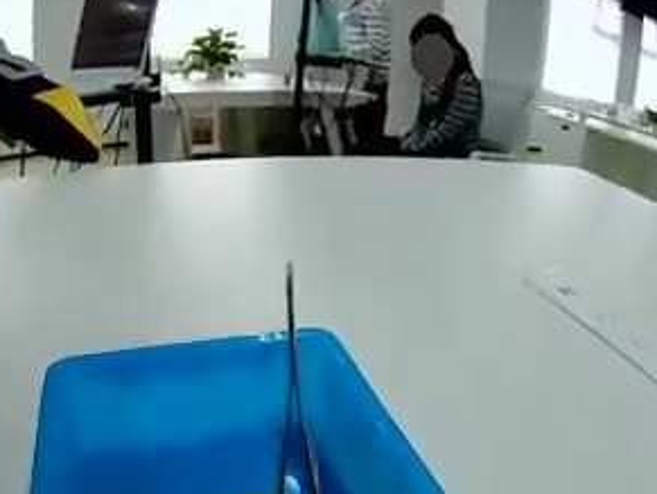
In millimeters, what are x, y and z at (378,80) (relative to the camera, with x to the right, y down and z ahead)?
(280, -929, 2522)

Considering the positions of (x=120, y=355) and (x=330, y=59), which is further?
(x=330, y=59)

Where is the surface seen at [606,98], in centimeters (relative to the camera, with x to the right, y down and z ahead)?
(341.9, -189.4, 495.9)

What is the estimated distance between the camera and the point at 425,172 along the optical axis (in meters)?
0.74

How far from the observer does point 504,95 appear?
7.257 feet

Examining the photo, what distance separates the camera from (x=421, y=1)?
4299 millimetres

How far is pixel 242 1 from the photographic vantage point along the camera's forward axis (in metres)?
3.92

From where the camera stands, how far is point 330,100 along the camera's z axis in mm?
2199

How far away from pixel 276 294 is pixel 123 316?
110mm

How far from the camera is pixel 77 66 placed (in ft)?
2.84

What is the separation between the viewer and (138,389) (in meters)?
0.18

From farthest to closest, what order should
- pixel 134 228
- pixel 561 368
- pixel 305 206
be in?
pixel 305 206
pixel 134 228
pixel 561 368

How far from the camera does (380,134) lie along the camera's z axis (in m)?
2.62

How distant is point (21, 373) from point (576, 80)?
5.78 metres

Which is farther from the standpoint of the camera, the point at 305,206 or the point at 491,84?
the point at 491,84

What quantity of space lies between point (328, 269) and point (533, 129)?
327.3 cm

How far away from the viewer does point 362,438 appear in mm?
165

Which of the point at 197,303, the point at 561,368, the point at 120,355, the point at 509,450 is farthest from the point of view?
the point at 197,303

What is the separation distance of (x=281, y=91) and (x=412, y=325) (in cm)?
197.3

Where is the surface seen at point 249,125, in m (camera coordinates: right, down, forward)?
(-0.496, -0.783, 2.944)

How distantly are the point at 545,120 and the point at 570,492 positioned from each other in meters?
3.34

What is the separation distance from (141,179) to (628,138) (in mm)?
3018

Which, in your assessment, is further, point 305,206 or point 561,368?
point 305,206
